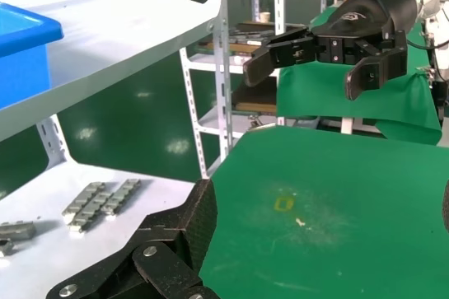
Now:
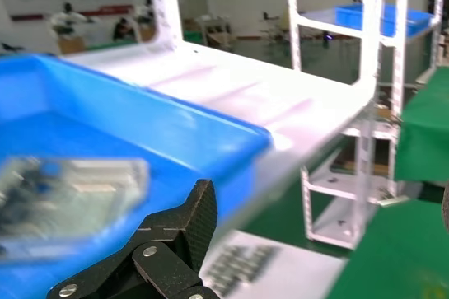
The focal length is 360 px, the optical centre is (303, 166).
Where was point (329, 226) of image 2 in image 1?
hidden
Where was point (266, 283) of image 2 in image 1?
[132, 214]
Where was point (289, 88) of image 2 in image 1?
[133, 3]
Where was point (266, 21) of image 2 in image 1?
out of view
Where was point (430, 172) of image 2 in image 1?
[312, 108]
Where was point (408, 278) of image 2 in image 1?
[263, 192]
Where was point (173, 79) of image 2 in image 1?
out of view
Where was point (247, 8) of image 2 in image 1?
out of view
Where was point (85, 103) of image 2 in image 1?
out of view
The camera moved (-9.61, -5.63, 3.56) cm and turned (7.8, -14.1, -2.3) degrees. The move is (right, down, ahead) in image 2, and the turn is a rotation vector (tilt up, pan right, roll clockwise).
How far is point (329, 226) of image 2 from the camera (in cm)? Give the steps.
In image 1: hidden, so can't triangulate
Depth ≈ 218.9 cm
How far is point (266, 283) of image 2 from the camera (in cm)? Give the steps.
In image 1: (132, 214)
Lens distortion: small
Without the rotation = (132, 214) rotated by (-7.8, 14.1, 2.3) degrees = (226, 254)
Shift in x = 226 - 266 = -40 px
Pixels from centre = 226 - 303 = -77 px
Depth = (focal length * move right - pixels from centre * move ahead) / shift = (360 * (-9.61) - (-77) * 3.56) / (-40) = (-3459.6 - (-274.12)) / (-40) = -3185.48 / (-40) = 79.6 cm
